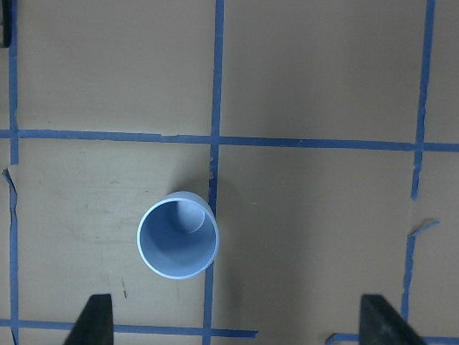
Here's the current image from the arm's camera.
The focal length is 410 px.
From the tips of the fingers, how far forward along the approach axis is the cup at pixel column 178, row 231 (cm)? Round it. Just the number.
32
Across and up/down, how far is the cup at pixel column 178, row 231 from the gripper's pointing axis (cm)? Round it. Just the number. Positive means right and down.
[-4, 7]
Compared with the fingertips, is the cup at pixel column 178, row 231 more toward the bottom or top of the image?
top
